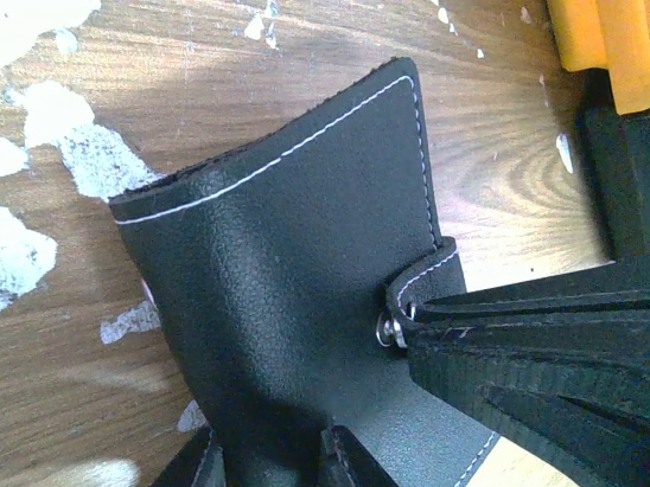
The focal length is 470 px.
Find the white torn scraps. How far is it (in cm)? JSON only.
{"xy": [4, 255], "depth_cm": 7.1}
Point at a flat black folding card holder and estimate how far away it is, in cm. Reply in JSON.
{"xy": [281, 261], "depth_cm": 8.0}
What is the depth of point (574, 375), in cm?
7.1
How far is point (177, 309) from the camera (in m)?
0.07
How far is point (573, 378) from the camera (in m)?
0.07
